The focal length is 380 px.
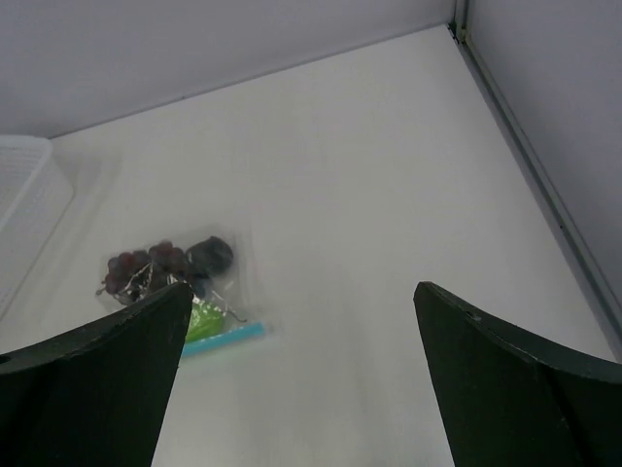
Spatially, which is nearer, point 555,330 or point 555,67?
point 555,330

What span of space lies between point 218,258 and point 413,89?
0.424 meters

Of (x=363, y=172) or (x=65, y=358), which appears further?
(x=363, y=172)

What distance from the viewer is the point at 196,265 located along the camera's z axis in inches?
19.87

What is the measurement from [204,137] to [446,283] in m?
0.493

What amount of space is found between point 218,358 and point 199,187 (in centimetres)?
29.3

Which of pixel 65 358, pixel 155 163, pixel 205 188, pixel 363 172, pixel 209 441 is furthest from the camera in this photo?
pixel 155 163

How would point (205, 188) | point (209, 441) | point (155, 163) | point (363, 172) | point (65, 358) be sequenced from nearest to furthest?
point (65, 358) < point (209, 441) < point (363, 172) < point (205, 188) < point (155, 163)

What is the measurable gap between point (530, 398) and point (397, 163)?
522 mm

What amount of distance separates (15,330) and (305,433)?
1.610ft

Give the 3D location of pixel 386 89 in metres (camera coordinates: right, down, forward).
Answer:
(0.129, -0.251, 0.650)

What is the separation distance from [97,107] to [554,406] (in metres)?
0.918

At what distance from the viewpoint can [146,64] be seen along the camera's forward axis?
28.21 inches

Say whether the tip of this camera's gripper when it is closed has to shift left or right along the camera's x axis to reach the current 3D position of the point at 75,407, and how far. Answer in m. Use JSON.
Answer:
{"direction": "left", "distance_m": 0.044}

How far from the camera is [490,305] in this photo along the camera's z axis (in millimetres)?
443

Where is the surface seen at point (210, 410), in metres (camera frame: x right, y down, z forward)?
(-0.122, 0.211, 0.461)

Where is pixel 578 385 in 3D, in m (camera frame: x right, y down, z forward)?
(0.044, 0.024, 0.061)

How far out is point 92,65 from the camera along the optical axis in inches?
27.79

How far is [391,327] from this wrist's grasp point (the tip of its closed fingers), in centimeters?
33.6

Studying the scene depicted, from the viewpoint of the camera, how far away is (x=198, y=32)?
675mm

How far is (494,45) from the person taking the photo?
0.590 meters

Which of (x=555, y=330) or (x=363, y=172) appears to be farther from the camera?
(x=363, y=172)

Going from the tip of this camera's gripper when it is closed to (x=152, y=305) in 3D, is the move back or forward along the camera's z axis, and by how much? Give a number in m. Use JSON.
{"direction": "back", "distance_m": 0.036}

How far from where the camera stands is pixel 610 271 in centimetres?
41.9

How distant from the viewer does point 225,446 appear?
1.436 ft

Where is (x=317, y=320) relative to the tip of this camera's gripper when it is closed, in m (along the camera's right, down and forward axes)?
(0.012, 0.086, 0.334)

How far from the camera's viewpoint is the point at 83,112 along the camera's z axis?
79.3 cm
